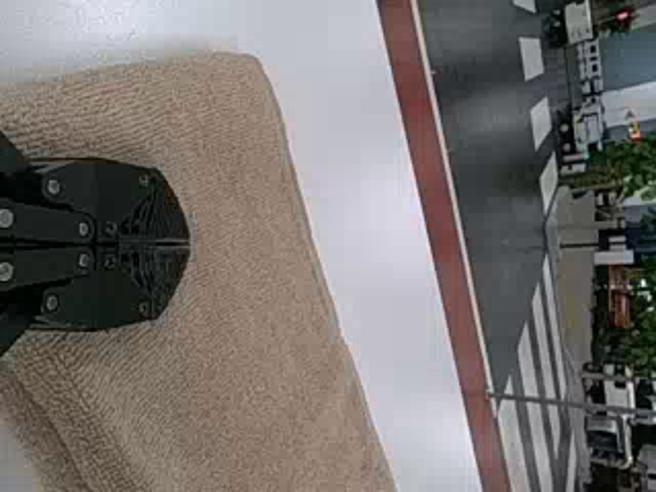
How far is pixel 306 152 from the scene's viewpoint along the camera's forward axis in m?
0.31

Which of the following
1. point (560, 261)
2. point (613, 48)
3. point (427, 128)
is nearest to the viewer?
point (427, 128)

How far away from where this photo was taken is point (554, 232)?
250.17 inches

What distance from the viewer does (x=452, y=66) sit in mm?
3350

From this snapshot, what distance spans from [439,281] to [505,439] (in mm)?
1813

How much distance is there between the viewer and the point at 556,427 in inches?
223.36

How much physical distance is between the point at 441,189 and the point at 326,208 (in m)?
2.84

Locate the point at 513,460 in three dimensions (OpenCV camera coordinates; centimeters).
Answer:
(165.8, 191.4, 390.9)

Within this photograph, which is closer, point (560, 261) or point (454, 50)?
point (454, 50)

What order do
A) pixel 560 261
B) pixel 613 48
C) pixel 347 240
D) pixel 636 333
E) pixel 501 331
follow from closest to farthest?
1. pixel 347 240
2. pixel 501 331
3. pixel 560 261
4. pixel 636 333
5. pixel 613 48

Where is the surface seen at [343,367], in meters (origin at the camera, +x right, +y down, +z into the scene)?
(0.012, 0.090, 0.328)

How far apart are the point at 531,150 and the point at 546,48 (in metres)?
3.28

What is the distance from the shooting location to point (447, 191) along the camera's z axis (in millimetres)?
3124

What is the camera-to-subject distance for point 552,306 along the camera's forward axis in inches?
240.50

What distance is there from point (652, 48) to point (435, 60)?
12942 mm

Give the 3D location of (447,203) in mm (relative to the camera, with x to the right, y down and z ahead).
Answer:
(846, -296, 3109)

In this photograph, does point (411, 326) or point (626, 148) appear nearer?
point (411, 326)

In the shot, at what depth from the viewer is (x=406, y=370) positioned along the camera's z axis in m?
0.41

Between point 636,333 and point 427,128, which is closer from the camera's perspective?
point 427,128

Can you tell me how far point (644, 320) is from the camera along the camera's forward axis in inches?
381.73

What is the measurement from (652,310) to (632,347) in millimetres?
1460

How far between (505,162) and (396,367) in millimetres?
4629

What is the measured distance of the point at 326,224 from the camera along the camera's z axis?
1.058 ft
